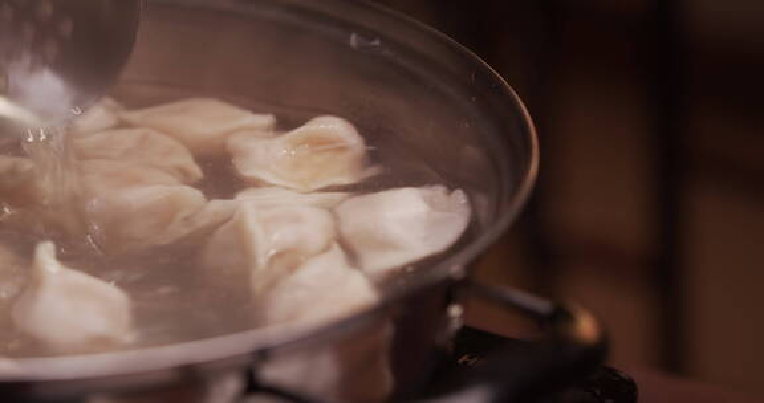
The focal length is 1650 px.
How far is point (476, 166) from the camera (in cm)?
68.3
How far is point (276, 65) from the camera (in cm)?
77.9
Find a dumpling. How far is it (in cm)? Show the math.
Location: (200, 122)
Edges: (122, 118), (272, 126)
Size in the image = sqrt((272 - 122)^2 + (126 - 118)^2) = 150 px
Physical size ≈ 7.0 cm
Depth = focal length * physical size / size in the image = 1650 * 7.0 / 150 = 77.0 cm
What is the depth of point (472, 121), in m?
0.69
